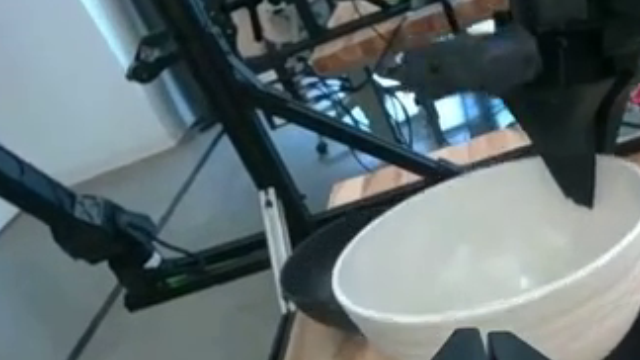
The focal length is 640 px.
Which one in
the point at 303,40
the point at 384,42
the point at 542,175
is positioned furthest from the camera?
the point at 303,40

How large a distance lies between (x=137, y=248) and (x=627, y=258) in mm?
772

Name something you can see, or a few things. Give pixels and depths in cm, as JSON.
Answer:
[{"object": "bowl", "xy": [488, 279], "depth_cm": 35.0}]

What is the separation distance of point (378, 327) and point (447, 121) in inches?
102.15

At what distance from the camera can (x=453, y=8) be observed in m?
1.708

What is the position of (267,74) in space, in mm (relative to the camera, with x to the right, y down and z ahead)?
(-148, -317, 2060)

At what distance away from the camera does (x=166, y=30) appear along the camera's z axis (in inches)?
29.30

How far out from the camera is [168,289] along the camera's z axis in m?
0.929

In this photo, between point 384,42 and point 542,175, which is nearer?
point 542,175

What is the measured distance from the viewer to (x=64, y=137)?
4.649 metres

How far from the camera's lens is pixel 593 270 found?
227 mm

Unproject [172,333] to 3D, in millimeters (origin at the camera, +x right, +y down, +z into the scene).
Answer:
(-599, 638, 2759)

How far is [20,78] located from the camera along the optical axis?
177.55 inches

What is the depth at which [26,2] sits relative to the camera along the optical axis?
4.345 metres

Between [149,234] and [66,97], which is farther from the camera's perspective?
[66,97]

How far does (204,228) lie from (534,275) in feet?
10.252

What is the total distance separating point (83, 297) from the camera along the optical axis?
349.4 cm

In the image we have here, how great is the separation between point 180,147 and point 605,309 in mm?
4719
